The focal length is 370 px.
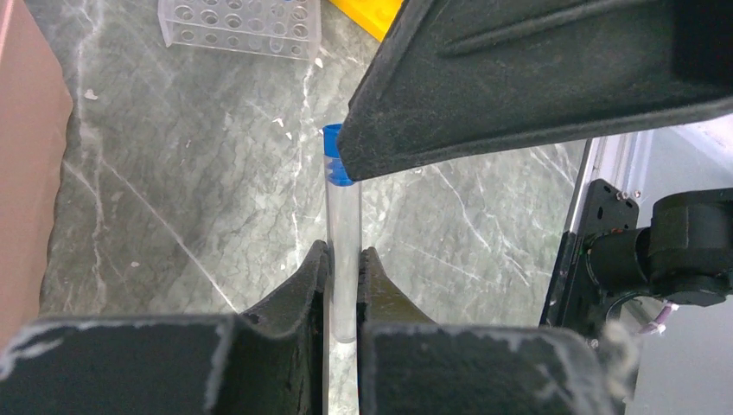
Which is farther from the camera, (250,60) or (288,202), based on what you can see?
(250,60)

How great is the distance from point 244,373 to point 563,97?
7.5 centimetres

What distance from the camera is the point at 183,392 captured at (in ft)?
0.099

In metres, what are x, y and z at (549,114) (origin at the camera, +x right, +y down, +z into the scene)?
(0.037, -0.019, 0.075)

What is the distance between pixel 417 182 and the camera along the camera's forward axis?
1.206ft

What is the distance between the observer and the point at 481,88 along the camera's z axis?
77 mm

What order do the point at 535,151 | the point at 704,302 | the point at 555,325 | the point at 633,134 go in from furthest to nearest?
1. the point at 633,134
2. the point at 535,151
3. the point at 555,325
4. the point at 704,302

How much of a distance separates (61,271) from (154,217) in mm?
68

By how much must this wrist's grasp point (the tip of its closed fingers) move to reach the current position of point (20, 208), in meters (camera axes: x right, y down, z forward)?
(-0.181, -0.018, 0.051)

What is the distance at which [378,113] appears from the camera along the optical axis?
82mm

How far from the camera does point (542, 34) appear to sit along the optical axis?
7.1 cm

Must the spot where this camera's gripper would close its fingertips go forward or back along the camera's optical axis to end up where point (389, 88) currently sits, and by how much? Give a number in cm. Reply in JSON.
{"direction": "back", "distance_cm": 7.0}

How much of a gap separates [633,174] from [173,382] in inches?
22.28

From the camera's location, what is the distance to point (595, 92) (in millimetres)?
72

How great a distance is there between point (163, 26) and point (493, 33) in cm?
34.3

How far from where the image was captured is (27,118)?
7.90 inches

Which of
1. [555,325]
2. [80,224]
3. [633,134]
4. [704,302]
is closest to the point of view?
[80,224]

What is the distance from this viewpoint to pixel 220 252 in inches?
11.62

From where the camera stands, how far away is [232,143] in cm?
32.0

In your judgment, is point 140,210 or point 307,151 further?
point 307,151

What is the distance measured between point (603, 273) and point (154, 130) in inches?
17.30

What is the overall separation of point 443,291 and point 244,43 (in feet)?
0.973

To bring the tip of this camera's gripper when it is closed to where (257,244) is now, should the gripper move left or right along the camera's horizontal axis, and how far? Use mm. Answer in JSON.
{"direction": "left", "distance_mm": 83}

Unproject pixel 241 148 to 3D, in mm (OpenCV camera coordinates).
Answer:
(-107, -53, 321)

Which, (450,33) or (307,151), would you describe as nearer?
(450,33)

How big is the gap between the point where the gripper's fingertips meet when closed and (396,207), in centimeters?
20.8

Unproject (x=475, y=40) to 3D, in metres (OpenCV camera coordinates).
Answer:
(0.022, -0.033, 0.073)
